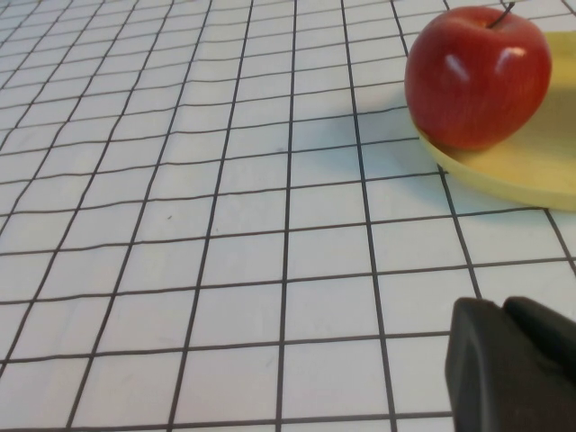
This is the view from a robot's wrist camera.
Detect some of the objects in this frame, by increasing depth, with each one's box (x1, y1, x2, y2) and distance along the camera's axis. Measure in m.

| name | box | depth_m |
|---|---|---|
| red apple | [405, 6, 552, 149] | 0.294 |
| yellow plate | [420, 32, 576, 212] | 0.323 |

